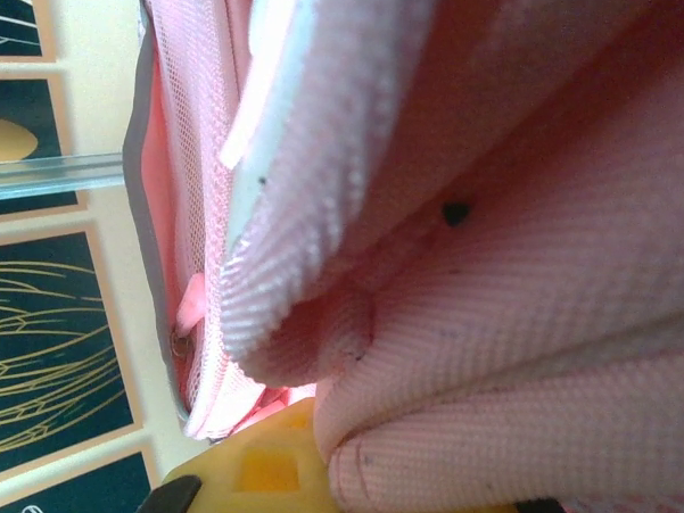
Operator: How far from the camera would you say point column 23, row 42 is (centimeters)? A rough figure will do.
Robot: approximately 41cm
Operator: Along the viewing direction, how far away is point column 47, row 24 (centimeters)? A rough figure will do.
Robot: approximately 40cm
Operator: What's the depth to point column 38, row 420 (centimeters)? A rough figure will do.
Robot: approximately 62cm
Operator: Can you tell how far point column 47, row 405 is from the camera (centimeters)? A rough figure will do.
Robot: approximately 63cm
